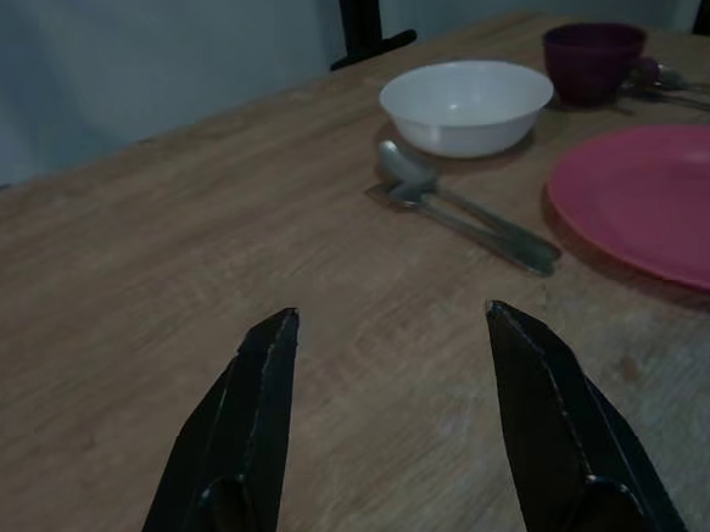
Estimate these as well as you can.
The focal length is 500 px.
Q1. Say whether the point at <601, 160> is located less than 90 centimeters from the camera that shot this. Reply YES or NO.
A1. YES.

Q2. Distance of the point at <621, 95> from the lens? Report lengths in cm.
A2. 49.8 centimeters.

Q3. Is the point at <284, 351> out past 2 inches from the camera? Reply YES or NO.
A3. YES.

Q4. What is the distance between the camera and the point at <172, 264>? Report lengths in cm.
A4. 36.7 centimeters.

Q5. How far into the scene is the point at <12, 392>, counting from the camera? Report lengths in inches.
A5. 11.5 inches.

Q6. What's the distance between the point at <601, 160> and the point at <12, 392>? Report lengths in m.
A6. 0.440 meters.

